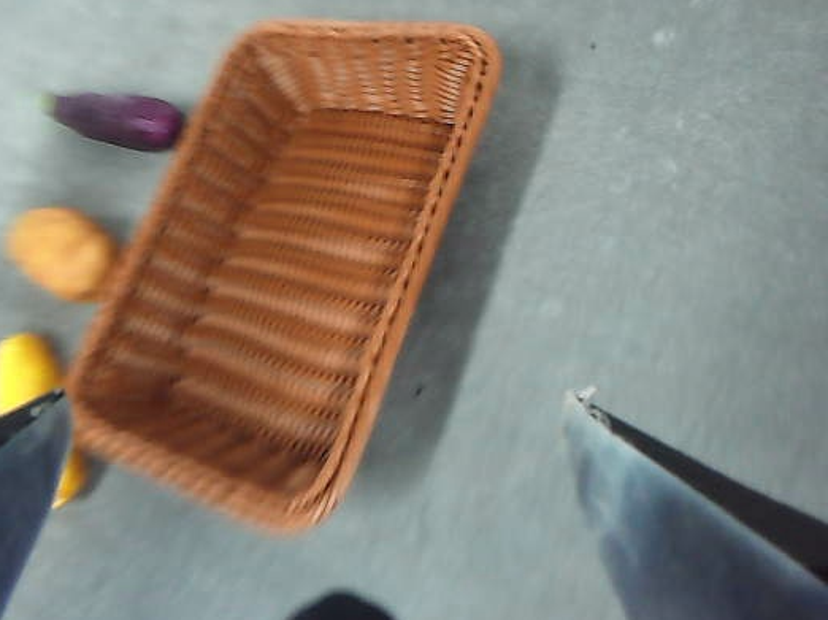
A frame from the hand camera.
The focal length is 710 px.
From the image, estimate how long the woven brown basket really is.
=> close to 28.3 cm
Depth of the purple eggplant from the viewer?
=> Looks like 53.1 cm.
